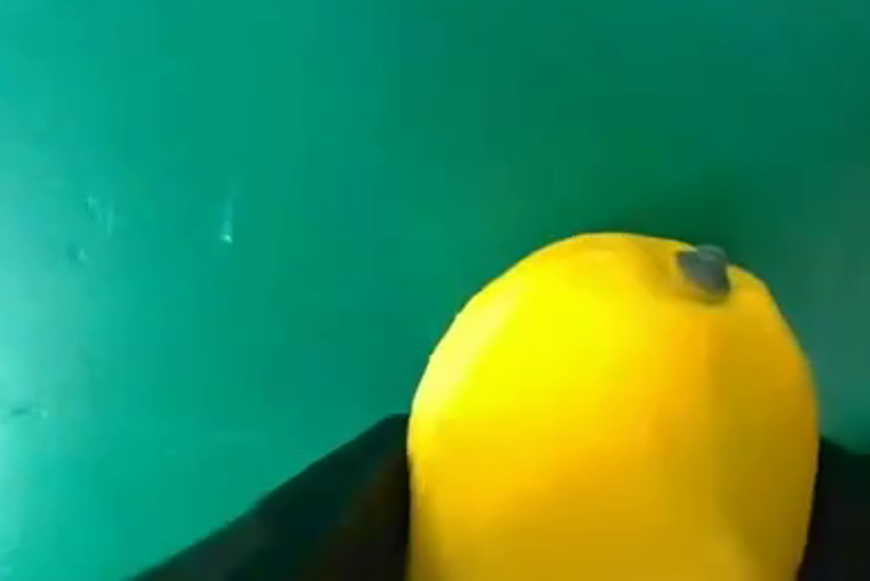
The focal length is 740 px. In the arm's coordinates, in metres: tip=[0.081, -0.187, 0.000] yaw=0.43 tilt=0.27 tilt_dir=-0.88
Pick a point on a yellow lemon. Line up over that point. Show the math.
Yellow lemon: at (613, 475)
Spot straight below the gripper: (590, 452)
Offset right in the picture ≈ -0.002 m
Offset up in the picture ≈ 0.020 m, after correcting for the viewing angle (in raw pixels, the point is below the landing spot)
Picture right, in the arm's axes = (cos(yaw), sin(yaw)) = (cos(0.43), sin(0.43)) = (0.909, 0.417)
Picture up, in the arm's axes = (-sin(yaw), cos(yaw)) = (-0.417, 0.909)
Move = offset right × picture right + offset up × picture up = -0.002 × (0.909, 0.417) + 0.020 × (-0.417, 0.909) = (-0.010, 0.017) m
Target = tip + move = (0.081, -0.187) + (-0.010, 0.017) = (0.071, -0.170) m
Length of the move = √((-0.010)² + 0.017²) = 0.01972 m
Lined up to begin with (within 0.02 m)? 0.01972 < 0.02, so yes
